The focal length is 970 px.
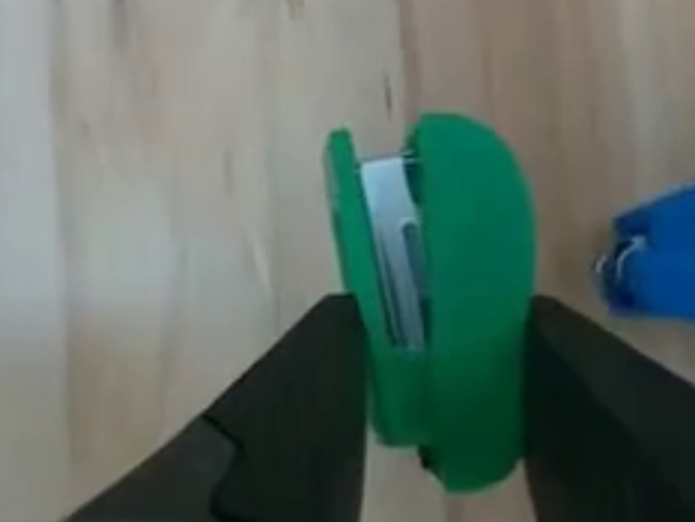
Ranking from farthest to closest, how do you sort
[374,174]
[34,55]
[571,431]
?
1. [34,55]
2. [374,174]
3. [571,431]

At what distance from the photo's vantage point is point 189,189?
145 mm

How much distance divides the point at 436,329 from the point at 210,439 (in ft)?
0.13

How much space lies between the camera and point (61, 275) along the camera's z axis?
0.14 m

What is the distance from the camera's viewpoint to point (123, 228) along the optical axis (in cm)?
14.5

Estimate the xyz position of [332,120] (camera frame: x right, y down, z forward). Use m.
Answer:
(-0.002, -0.022, 0.146)

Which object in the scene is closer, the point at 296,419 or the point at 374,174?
the point at 296,419

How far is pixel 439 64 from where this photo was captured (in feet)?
0.48

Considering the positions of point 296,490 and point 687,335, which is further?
point 687,335

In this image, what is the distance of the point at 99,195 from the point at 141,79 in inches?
0.74

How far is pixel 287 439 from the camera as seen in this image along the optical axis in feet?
0.24

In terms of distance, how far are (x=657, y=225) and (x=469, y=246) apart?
1.51 inches

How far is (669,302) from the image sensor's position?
5.15 inches

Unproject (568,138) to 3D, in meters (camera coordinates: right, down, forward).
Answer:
(0.034, -0.019, 0.147)

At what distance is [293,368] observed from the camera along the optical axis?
8.6 cm

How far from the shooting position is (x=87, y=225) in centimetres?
14.5

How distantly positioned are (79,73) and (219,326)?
44mm
